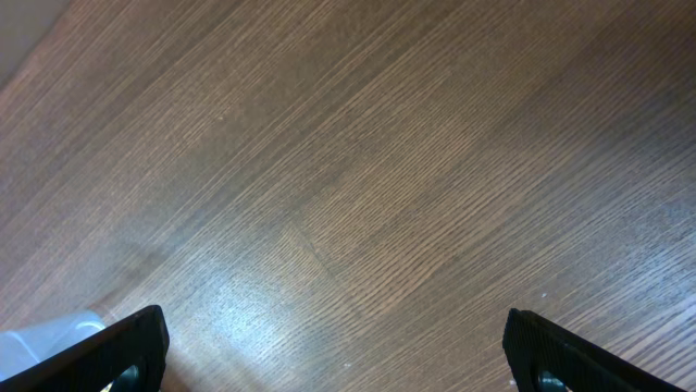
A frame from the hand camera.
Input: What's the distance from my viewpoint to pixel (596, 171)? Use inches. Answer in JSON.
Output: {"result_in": 9.5}
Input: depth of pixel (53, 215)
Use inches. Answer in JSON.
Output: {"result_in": 12.8}
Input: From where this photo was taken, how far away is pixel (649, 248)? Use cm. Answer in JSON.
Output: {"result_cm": 23.4}
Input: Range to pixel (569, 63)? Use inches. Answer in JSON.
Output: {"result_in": 9.6}
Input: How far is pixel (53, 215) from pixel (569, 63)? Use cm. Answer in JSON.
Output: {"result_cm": 45.0}
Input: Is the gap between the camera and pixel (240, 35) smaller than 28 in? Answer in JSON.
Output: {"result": true}
